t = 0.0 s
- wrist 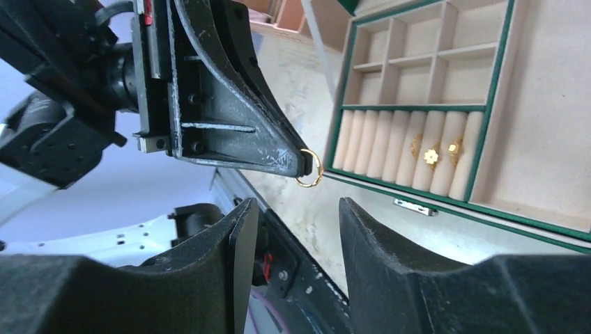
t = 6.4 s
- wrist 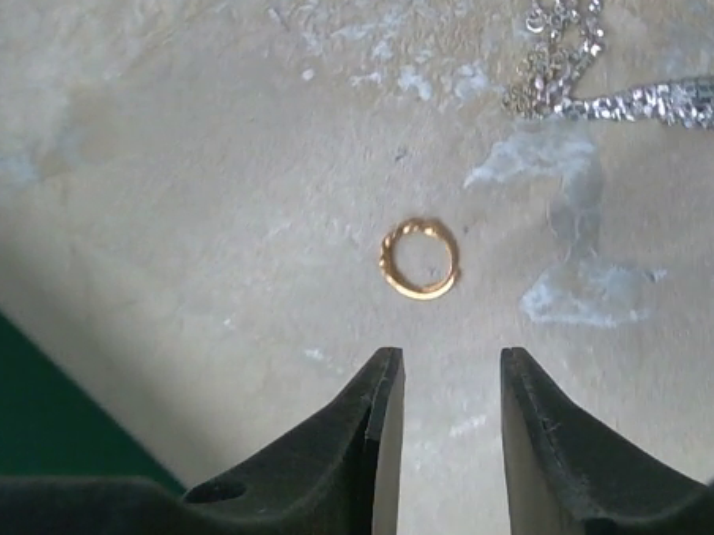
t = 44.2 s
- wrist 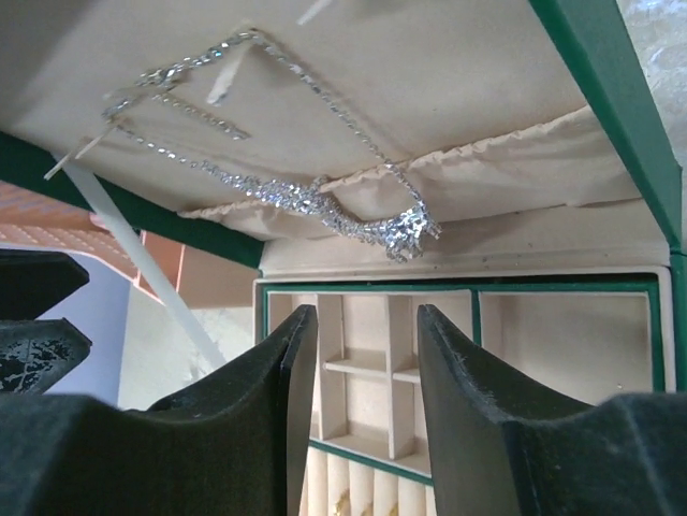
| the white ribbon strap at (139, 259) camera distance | 9.7 in |
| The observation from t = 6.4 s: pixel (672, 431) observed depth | 6.8 in |
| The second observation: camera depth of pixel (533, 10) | 6.1 in |
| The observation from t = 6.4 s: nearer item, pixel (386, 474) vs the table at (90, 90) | pixel (386, 474) |
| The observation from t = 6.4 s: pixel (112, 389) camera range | 9.3 in |
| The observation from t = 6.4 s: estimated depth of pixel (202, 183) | 7.9 in |
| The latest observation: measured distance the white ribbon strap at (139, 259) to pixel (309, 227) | 3.6 in |
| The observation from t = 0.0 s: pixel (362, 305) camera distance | 3.7 in |
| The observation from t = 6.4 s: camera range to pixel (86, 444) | 9.0 in |
